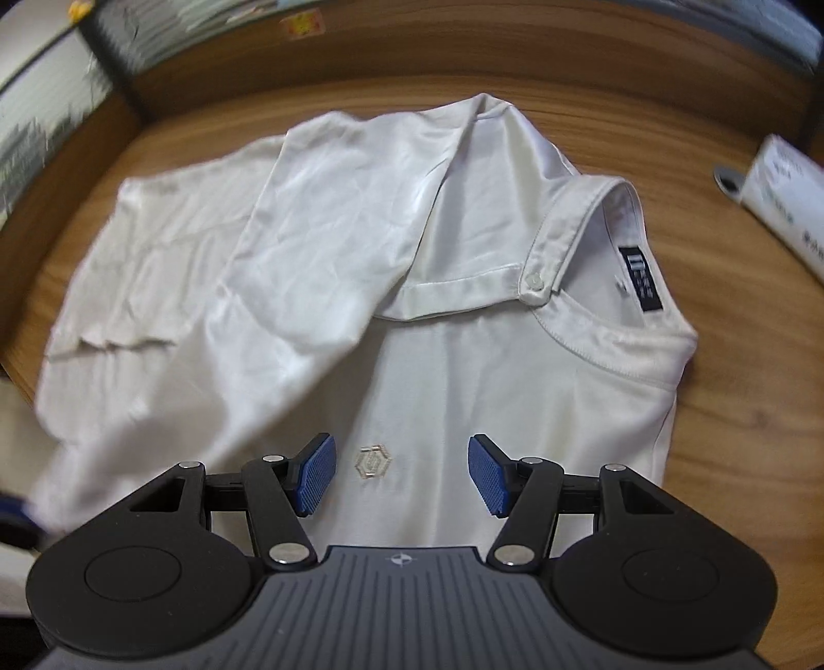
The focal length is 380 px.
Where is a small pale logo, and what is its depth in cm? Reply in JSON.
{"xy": [373, 462], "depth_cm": 22.4}
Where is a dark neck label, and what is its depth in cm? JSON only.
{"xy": [633, 256], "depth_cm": 24.3}
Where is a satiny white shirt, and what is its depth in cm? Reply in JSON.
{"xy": [410, 282], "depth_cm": 26.8}
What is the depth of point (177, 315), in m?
0.306
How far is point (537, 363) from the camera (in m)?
0.229
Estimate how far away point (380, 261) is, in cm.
28.4
